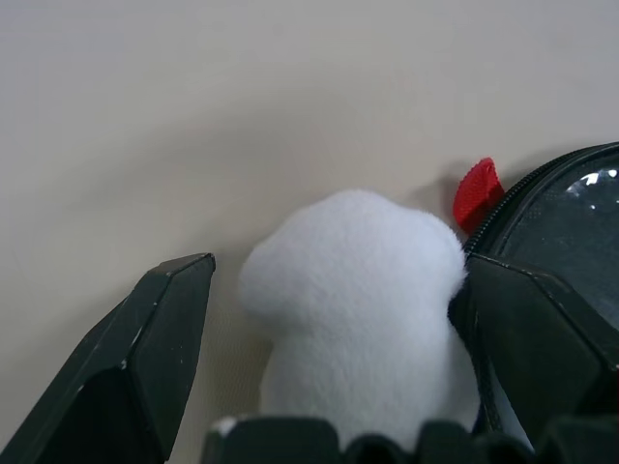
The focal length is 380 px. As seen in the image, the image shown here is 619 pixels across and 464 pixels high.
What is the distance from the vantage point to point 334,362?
0.08m

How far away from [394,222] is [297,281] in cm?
2.7

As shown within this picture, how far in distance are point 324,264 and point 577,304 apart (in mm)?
47

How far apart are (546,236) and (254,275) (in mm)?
91

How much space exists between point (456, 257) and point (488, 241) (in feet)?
0.07

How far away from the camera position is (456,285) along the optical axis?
89 millimetres

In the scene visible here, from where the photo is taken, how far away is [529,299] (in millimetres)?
74

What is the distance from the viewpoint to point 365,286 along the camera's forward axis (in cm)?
7.9

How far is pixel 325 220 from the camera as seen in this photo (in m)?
0.09

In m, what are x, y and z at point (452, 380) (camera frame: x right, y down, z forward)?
(0.030, 0.031, 0.080)

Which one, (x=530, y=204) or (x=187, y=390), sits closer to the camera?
(x=187, y=390)

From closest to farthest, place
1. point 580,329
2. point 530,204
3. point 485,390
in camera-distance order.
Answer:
point 580,329, point 485,390, point 530,204

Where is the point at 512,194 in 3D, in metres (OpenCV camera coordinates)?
(0.065, -0.013, 0.121)

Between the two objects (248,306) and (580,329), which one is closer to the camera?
(580,329)

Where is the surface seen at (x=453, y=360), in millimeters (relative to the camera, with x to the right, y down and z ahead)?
(31, 27, 82)

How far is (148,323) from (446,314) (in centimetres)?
6.2

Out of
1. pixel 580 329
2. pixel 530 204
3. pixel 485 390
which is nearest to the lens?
pixel 580 329

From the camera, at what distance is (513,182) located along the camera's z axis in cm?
13.5

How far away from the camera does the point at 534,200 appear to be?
119 millimetres

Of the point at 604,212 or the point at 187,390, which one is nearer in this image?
the point at 187,390

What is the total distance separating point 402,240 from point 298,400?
0.04 metres

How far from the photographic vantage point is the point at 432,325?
0.268 ft

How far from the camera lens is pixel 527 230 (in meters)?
0.12
